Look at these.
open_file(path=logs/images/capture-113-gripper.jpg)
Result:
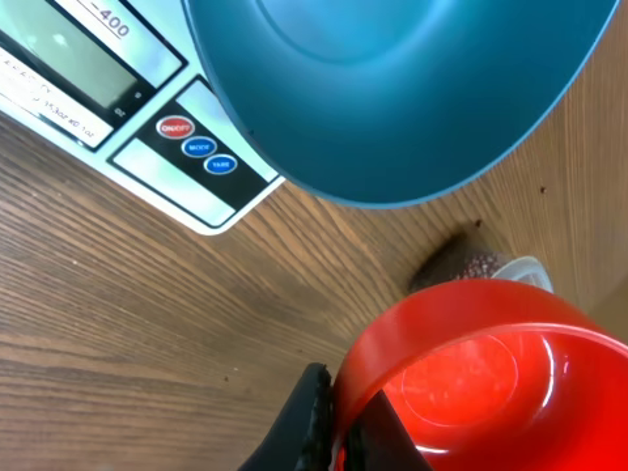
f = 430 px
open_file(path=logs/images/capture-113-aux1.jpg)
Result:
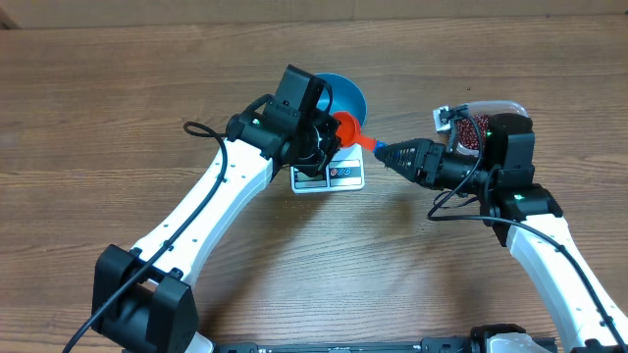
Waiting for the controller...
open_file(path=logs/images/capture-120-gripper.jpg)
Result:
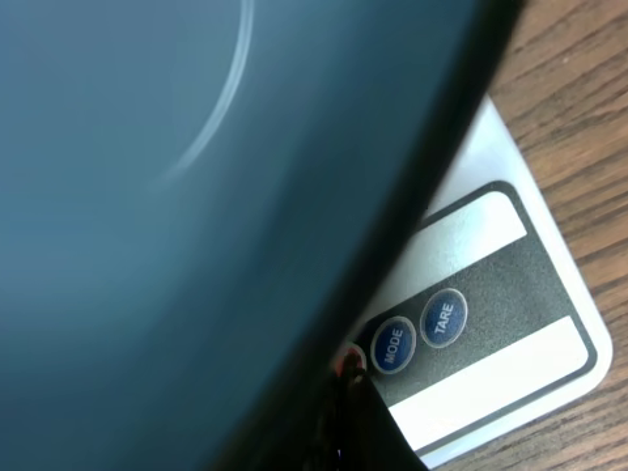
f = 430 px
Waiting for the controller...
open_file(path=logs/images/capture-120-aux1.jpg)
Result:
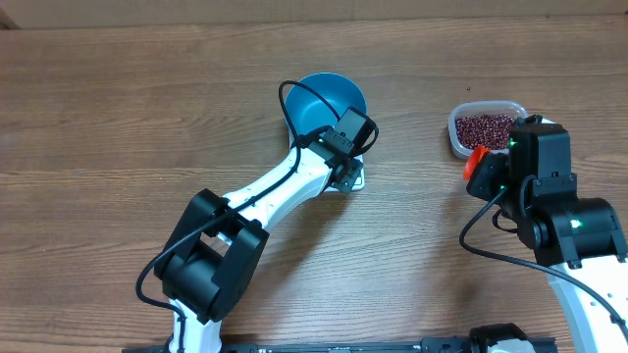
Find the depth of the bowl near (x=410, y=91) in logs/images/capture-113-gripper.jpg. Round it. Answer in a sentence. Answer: The picture puts the bowl near (x=410, y=91) in logs/images/capture-113-gripper.jpg at a depth of 20 centimeters.
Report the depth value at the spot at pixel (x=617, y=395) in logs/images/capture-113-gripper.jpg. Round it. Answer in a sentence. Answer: The camera depth at the spot at pixel (x=617, y=395) in logs/images/capture-113-gripper.jpg is 8 centimeters.
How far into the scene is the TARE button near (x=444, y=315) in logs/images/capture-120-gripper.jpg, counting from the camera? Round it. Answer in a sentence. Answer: The depth of the TARE button near (x=444, y=315) in logs/images/capture-120-gripper.jpg is 10 centimeters.
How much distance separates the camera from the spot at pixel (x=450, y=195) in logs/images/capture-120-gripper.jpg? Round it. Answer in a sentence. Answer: Measured from the camera, the spot at pixel (x=450, y=195) in logs/images/capture-120-gripper.jpg is 10 centimeters away.
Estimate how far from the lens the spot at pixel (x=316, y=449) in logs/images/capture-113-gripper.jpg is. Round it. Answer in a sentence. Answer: The camera is separated from the spot at pixel (x=316, y=449) in logs/images/capture-113-gripper.jpg by 6 centimeters.
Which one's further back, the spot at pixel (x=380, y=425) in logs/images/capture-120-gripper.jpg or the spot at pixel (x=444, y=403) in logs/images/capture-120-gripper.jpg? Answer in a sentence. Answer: Measured from the camera, the farther of the spot at pixel (x=380, y=425) in logs/images/capture-120-gripper.jpg and the spot at pixel (x=444, y=403) in logs/images/capture-120-gripper.jpg is the spot at pixel (x=444, y=403) in logs/images/capture-120-gripper.jpg.
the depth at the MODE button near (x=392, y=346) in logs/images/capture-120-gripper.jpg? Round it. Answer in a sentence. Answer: The camera depth at the MODE button near (x=392, y=346) in logs/images/capture-120-gripper.jpg is 11 centimeters.
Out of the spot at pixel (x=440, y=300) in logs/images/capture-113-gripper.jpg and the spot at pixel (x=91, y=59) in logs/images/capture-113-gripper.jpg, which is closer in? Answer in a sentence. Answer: Of the spot at pixel (x=91, y=59) in logs/images/capture-113-gripper.jpg and the spot at pixel (x=440, y=300) in logs/images/capture-113-gripper.jpg, the one nearer the lens is the spot at pixel (x=440, y=300) in logs/images/capture-113-gripper.jpg.
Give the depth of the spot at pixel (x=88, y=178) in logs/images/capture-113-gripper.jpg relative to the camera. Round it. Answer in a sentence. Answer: Seen from the camera, the spot at pixel (x=88, y=178) in logs/images/capture-113-gripper.jpg lies at a depth of 21 centimeters.
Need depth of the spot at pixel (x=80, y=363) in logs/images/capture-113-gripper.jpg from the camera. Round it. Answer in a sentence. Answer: The spot at pixel (x=80, y=363) in logs/images/capture-113-gripper.jpg is at a depth of 26 centimeters.
